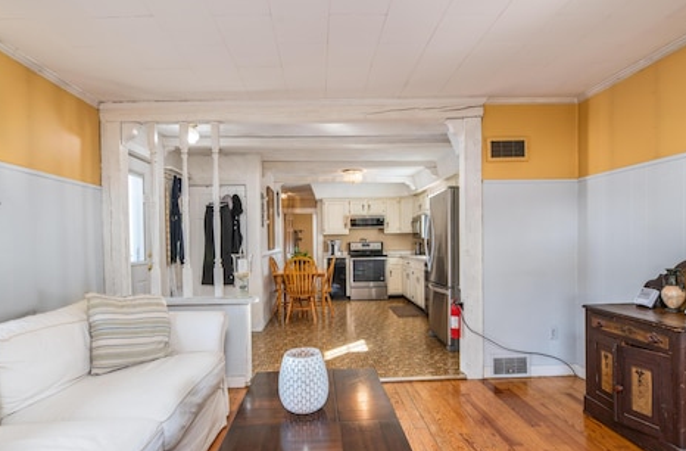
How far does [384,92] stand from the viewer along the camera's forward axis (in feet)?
10.9

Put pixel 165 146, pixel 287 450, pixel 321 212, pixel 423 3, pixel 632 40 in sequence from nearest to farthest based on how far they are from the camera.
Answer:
pixel 287 450 → pixel 423 3 → pixel 632 40 → pixel 165 146 → pixel 321 212

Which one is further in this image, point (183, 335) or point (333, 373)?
point (183, 335)

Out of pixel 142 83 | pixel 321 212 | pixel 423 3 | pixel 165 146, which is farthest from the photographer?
pixel 321 212

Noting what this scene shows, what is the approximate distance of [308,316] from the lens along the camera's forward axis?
246 inches

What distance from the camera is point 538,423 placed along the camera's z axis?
2551 mm

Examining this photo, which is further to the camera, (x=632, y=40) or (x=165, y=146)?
(x=165, y=146)

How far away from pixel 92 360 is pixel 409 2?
2.52m

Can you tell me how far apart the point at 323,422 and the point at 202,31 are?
2153 millimetres

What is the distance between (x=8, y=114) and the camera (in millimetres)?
2434

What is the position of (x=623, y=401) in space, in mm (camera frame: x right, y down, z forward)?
(1651, 1040, 2316)

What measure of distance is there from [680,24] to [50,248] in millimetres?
4113

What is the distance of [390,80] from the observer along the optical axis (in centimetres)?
309

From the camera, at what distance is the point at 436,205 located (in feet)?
15.6

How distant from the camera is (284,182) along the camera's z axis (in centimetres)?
719

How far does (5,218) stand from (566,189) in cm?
409

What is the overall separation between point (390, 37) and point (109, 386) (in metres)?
2.41

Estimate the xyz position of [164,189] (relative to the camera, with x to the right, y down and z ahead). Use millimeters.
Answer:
(-2027, -396, 4602)

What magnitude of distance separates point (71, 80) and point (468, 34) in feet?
9.08

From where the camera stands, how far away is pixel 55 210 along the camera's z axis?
2800 mm

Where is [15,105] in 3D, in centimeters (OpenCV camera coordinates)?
(-200, -72, 251)

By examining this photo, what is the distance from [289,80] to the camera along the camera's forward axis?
10.0 feet

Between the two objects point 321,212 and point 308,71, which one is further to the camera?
point 321,212
